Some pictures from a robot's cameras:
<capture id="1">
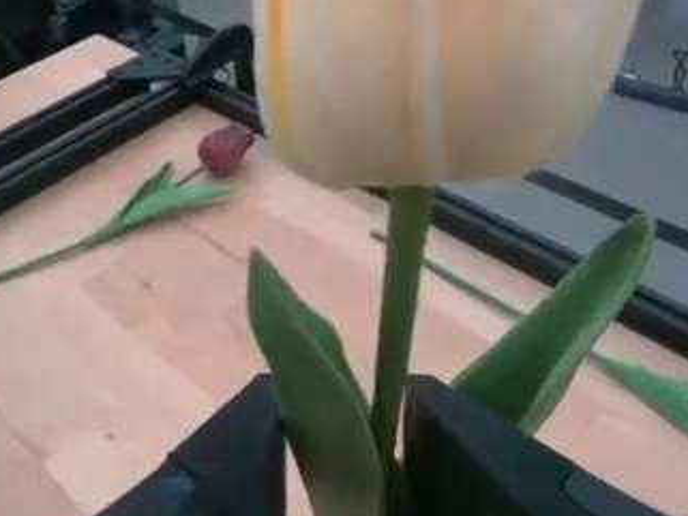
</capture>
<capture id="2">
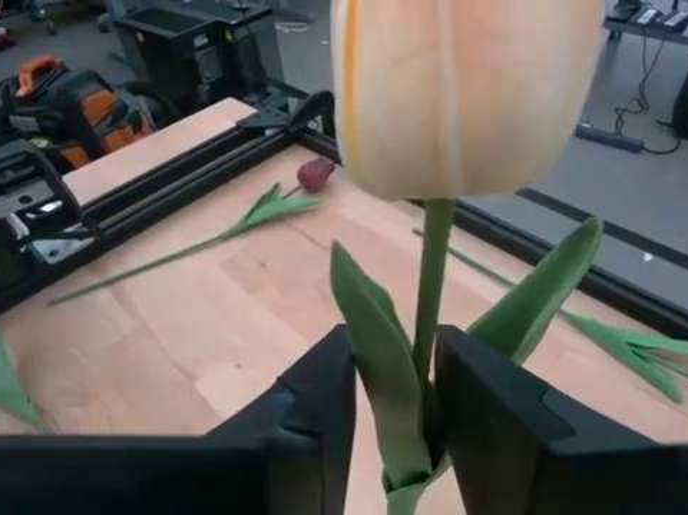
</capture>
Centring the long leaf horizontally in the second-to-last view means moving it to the left.
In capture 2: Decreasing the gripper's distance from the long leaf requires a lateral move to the right.
